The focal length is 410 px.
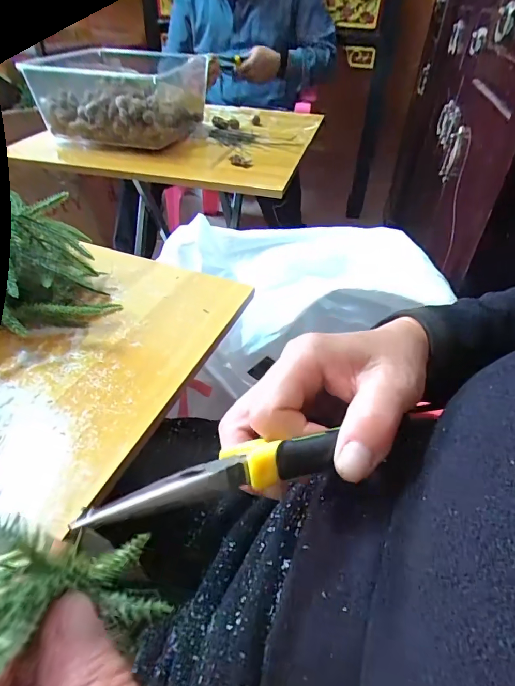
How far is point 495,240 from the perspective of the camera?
19.89 inches

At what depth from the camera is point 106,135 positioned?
846mm

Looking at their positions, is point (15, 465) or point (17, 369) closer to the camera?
point (15, 465)

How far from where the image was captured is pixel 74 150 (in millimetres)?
856

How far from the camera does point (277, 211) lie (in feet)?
4.20

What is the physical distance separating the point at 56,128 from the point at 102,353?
68.9 centimetres

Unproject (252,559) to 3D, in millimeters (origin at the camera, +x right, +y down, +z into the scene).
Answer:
(-3, 124, 237)

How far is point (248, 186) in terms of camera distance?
2.466ft

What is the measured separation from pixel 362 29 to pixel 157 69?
925mm

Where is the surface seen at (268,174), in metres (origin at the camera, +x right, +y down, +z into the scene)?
(0.021, -0.320, 0.785)

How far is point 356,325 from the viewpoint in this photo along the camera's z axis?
52.4 cm

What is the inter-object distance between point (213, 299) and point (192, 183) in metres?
0.40

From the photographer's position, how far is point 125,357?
38.9 cm

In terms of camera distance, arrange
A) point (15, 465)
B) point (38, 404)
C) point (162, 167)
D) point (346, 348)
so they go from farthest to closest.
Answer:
point (162, 167) → point (38, 404) → point (15, 465) → point (346, 348)

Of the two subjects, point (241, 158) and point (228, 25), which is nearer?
point (241, 158)

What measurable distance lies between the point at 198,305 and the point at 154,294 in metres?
0.05

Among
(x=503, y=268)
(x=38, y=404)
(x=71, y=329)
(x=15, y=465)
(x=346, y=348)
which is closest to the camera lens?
(x=346, y=348)

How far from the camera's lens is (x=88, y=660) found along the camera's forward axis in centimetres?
11.4

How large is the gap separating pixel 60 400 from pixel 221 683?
0.24m

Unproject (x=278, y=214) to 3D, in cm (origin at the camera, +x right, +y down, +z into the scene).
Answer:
(6.7, -40.3, 129.7)

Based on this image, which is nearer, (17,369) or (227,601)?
(227,601)

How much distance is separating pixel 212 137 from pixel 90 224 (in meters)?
0.72

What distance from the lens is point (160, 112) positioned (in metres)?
0.81
